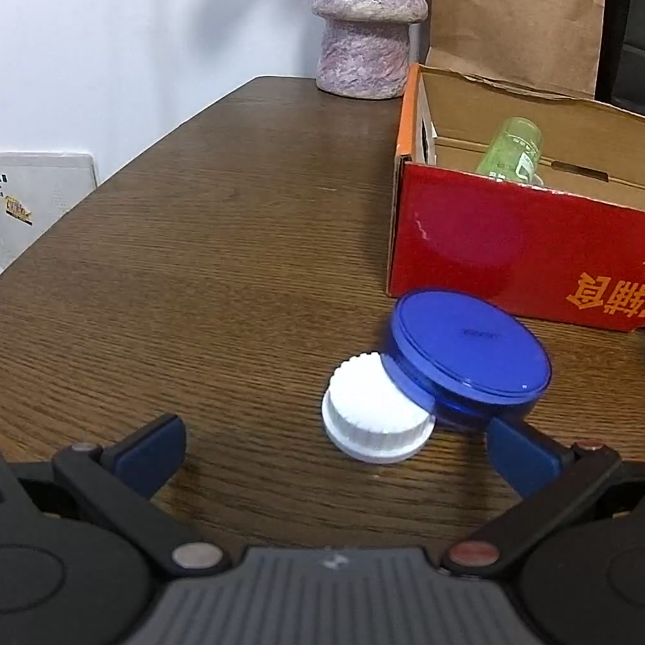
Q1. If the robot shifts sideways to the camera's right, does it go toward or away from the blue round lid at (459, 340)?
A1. toward

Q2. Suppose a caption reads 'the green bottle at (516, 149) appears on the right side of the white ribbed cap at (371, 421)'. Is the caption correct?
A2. yes

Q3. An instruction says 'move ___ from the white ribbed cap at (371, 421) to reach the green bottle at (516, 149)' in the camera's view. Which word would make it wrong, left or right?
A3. left

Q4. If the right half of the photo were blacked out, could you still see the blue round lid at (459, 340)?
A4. no

